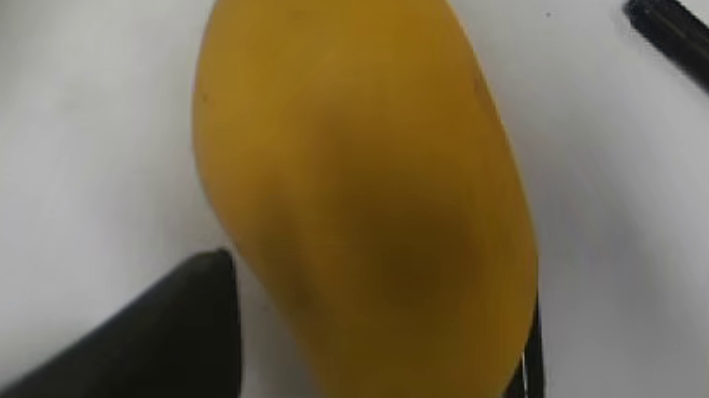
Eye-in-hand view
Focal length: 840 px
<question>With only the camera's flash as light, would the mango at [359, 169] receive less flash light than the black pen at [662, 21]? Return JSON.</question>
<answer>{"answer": "no"}</answer>
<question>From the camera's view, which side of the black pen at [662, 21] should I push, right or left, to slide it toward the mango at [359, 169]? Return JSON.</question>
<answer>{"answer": "right"}</answer>
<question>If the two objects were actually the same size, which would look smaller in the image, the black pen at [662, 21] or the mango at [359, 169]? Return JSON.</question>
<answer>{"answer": "the black pen"}</answer>
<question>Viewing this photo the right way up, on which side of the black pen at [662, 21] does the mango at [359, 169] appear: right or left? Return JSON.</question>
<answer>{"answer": "left"}</answer>
